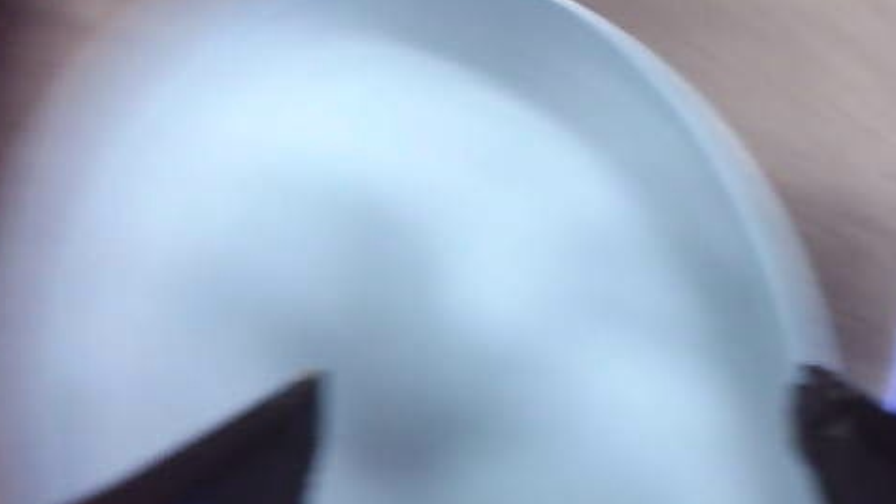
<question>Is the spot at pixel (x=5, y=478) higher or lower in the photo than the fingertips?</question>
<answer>lower</answer>
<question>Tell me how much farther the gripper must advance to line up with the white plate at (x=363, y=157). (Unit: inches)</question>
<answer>3.5 inches</answer>
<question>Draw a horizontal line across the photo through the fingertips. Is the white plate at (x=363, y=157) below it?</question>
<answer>no</answer>
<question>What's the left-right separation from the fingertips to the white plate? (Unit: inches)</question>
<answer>1.9 inches left</answer>
